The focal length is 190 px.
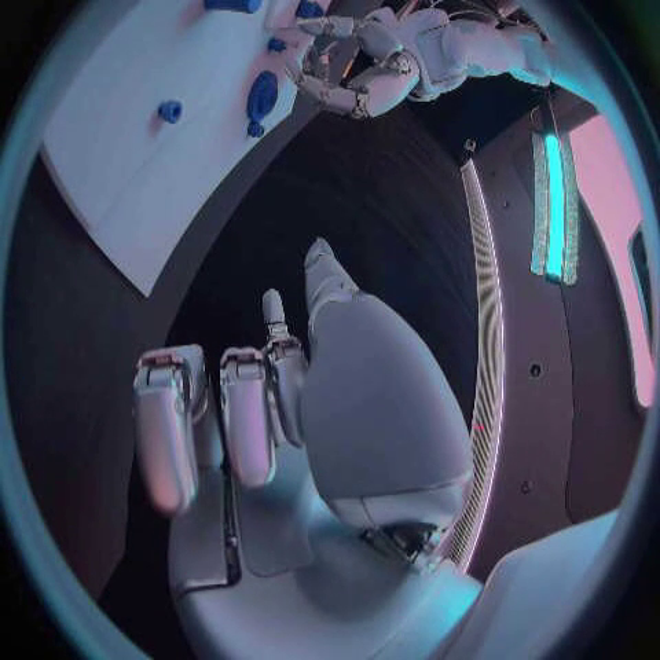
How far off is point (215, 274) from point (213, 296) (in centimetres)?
3.3

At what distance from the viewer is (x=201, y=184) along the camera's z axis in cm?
17.8

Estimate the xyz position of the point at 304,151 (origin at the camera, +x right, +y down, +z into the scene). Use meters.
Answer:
(-0.056, -0.368, 0.401)

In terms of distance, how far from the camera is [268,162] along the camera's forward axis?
1.169 feet

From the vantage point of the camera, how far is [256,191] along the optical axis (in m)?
0.338

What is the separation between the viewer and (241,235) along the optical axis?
318 mm

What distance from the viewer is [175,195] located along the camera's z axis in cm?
14.0

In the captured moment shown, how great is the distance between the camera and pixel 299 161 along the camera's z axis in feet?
1.282

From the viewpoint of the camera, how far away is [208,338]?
0.923 feet

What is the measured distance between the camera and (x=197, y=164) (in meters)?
0.148

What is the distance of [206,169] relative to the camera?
6.74 inches

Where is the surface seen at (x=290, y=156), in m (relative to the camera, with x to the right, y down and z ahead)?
(-0.088, -0.343, 0.383)

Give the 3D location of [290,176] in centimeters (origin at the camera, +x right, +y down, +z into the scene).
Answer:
(-8.3, -28.5, 37.7)
